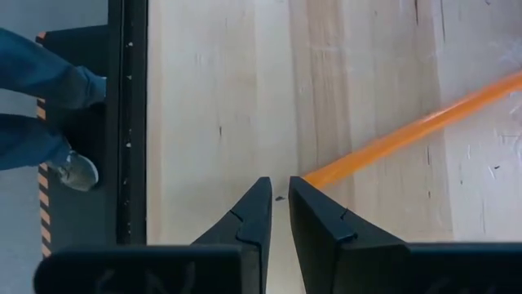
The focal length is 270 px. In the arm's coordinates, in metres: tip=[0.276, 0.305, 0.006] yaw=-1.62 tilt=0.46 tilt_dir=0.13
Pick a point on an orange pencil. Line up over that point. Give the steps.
Orange pencil: pixel (479, 99)
Where the gripper would land: (285, 190)
Error right in the image ≈ 0.091 m
Error up in the image ≈ 0.043 m
Image right, in the arm's axes = (cos(yaw), sin(yaw)) = (cos(-1.62), sin(-1.62)) = (-0.049, -0.999)
Image up, in the arm's axes = (-sin(yaw), cos(yaw)) = (0.999, -0.049)
Move = error right * image right + error up * image up = 0.091 * (-0.049, -0.999) + 0.043 * (0.999, -0.049) = (0.038, -0.093) m
New position = tip + move = (0.276, 0.305) + (0.038, -0.093) = (0.314, 0.212) m
Distance to move = sqrt(0.038^2 + (-0.093)^2) = 0.100 m
Lined up before the move (within 0.02 m)? 0.100 >= 0.02, so no
